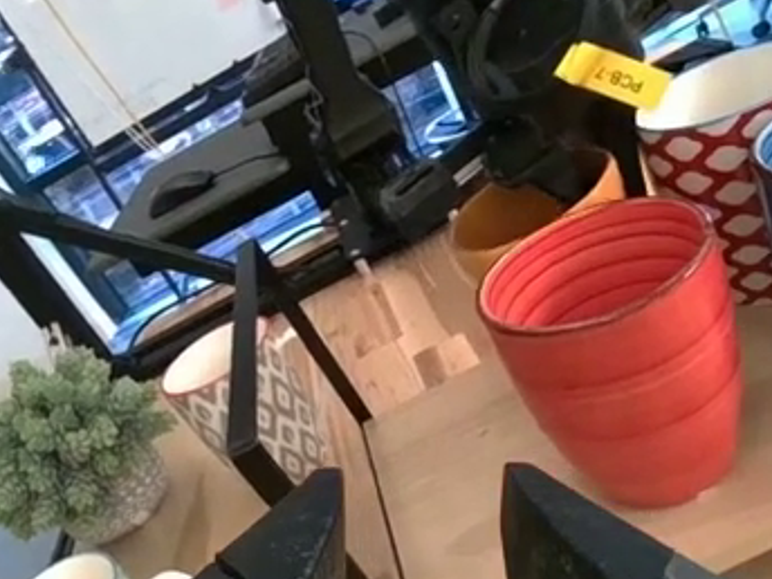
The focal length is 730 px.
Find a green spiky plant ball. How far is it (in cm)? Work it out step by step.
Location: (75, 427)
Opposite edges: (0, 524), (107, 368)
Size in the image = √((107 - 0)² + (524 - 368)²) = 189 px
Actual size ≈ 12.9 cm
Depth = focal length · actual size / size in the image = 730 · 12.9 / 189 = 49.8 cm
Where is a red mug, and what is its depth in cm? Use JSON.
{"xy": [651, 373], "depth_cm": 24.8}
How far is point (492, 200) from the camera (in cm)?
37.9
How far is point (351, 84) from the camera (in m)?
0.662
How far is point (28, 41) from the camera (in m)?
3.089
